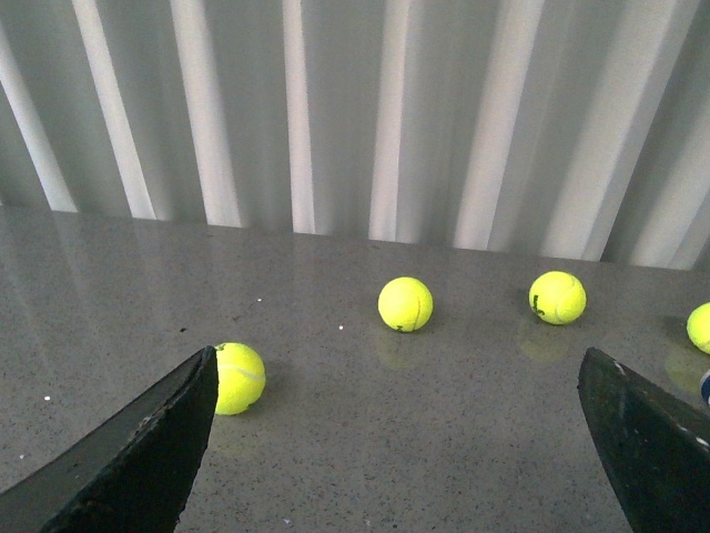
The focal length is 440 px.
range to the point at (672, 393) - 0.483 m
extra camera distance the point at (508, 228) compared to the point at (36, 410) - 0.312 m
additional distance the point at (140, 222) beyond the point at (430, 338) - 0.242 m
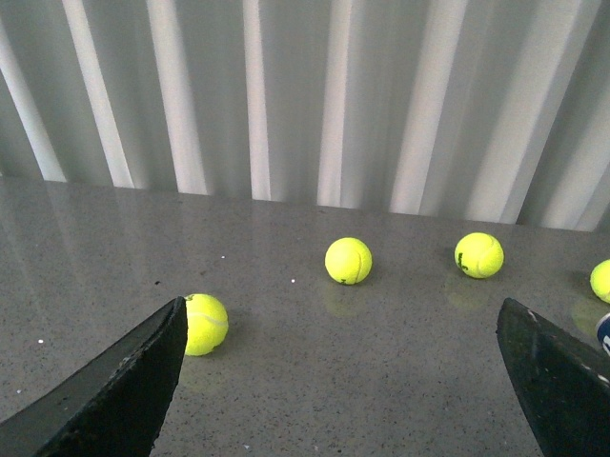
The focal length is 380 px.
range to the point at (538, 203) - 0.730 m
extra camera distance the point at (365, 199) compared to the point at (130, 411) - 0.687 m
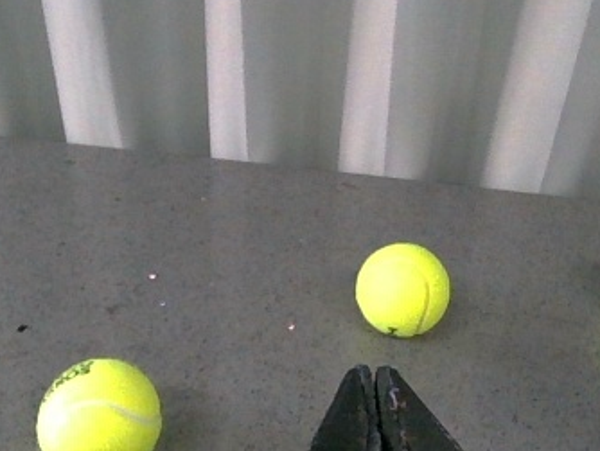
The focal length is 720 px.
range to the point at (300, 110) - 0.711 m
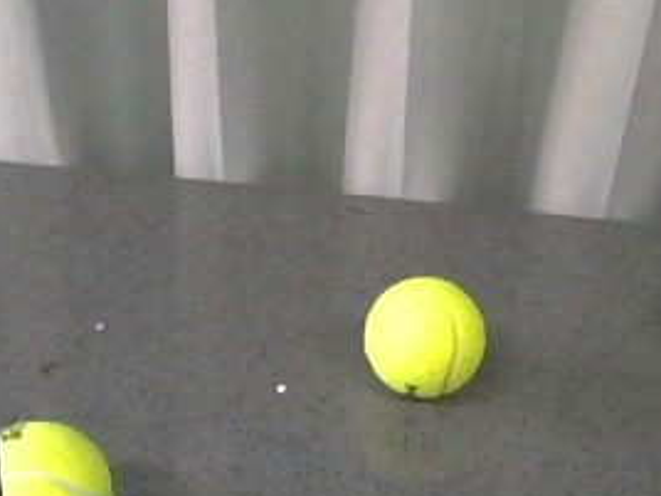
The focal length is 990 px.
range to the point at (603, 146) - 0.723 m
